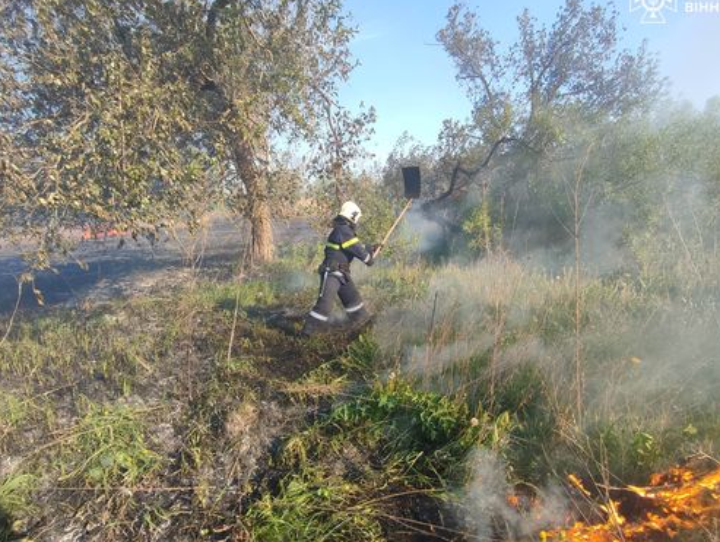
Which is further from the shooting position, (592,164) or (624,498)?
(592,164)

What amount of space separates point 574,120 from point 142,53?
8.55 meters

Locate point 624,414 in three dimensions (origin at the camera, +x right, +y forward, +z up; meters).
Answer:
(1.89, 3.01, -1.02)

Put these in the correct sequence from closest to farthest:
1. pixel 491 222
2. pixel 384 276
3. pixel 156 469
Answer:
pixel 156 469 → pixel 384 276 → pixel 491 222

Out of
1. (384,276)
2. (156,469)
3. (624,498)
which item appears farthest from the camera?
(384,276)

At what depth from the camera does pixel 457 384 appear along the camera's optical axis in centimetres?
358

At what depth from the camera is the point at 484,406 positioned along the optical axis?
3.33 metres

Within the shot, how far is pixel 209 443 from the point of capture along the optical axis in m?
3.32

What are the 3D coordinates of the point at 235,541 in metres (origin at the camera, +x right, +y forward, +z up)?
(-0.73, 2.44, -1.59)

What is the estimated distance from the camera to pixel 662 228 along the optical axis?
26.5 feet

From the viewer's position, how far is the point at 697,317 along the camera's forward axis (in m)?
4.38

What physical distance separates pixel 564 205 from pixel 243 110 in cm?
683

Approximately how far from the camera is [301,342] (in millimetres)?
4929

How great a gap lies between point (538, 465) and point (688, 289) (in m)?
3.69

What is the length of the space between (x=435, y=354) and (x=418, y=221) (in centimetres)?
848

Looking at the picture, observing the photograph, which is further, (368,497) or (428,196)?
(428,196)

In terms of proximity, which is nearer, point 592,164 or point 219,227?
point 592,164

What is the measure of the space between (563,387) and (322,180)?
17.4 feet

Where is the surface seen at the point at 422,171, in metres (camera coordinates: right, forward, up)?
(1.77, 12.18, 2.78)

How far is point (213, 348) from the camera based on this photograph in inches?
193

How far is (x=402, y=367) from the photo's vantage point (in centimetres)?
394

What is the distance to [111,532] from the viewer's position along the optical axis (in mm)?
2596

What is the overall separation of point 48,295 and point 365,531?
904 cm
